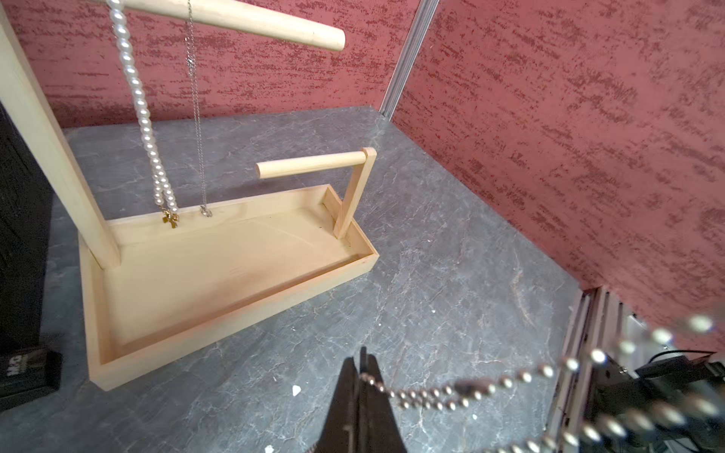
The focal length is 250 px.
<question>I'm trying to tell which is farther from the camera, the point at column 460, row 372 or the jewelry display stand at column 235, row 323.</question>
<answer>The point at column 460, row 372</answer>
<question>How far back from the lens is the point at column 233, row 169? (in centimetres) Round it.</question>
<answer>About 43 cm</answer>
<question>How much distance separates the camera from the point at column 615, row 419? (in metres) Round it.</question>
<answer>About 0.33 m</answer>
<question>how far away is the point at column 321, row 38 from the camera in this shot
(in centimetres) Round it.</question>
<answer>About 24 cm</answer>
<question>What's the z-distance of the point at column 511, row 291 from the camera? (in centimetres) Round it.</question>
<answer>About 48 cm</answer>
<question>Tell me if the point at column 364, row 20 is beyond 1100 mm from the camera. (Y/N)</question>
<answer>N</answer>
